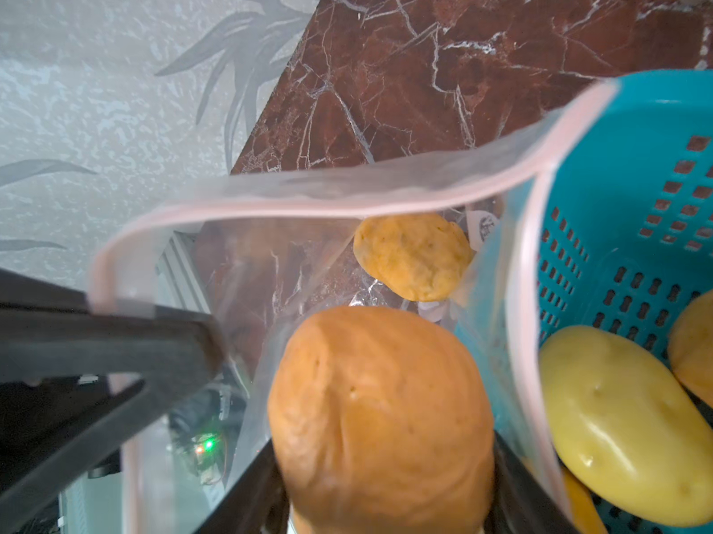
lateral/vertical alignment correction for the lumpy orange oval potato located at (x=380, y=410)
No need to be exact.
Just 0 centimetres to the left and 3 centimetres up.

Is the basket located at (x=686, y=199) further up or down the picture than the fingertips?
The basket located at (x=686, y=199) is further up in the picture.

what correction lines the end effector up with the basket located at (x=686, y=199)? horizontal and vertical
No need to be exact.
Move 14 centimetres to the right and 5 centimetres up.

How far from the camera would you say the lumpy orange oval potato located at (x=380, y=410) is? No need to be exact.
Estimated at 7 centimetres.

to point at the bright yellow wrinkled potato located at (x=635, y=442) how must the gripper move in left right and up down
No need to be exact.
Approximately 11 centimetres to the right and 4 centimetres down.

